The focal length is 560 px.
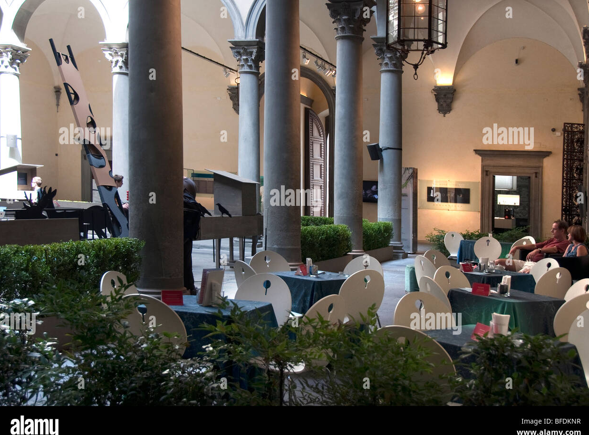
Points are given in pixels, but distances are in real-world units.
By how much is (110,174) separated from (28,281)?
14.2 ft

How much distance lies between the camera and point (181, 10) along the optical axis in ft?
58.2

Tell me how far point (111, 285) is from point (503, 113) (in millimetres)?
16555

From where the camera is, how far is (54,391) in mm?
1876

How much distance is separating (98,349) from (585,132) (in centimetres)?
1591

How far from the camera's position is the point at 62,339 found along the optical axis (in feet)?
15.4

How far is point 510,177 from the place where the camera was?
18.7 metres

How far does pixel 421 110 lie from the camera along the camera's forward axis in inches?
734

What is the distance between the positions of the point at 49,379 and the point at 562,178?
17.3 metres

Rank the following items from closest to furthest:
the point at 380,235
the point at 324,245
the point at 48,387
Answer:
the point at 48,387, the point at 324,245, the point at 380,235

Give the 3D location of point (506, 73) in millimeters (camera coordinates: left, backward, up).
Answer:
(-6729, -17933, 4555)

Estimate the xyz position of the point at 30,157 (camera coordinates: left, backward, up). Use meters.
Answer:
(9.00, -19.27, 2.06)

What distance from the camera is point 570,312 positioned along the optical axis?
404 cm

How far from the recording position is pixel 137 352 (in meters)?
2.03

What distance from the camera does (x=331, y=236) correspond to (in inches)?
385

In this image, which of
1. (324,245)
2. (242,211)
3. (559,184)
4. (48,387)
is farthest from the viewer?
(559,184)

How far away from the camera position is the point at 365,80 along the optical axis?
19224 mm

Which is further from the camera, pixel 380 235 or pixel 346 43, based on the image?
pixel 380 235

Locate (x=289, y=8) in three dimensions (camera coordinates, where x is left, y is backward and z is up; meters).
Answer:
(0.07, -7.28, 2.69)

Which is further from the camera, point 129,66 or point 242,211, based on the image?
point 242,211

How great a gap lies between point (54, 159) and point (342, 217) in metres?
13.8

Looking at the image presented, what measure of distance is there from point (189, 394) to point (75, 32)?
20337 mm

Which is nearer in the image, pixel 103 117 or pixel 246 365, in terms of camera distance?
pixel 246 365
